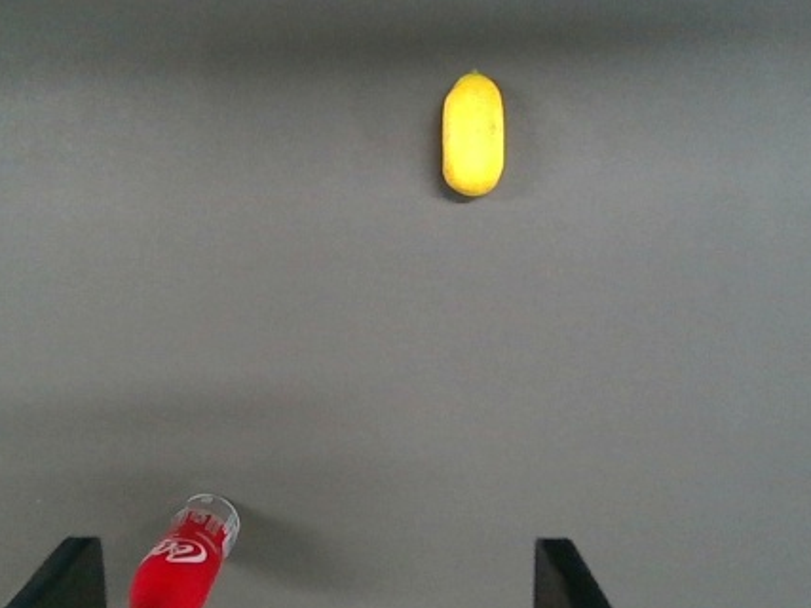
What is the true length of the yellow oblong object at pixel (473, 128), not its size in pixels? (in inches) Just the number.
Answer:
3.4
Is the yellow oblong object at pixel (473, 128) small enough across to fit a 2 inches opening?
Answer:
Yes
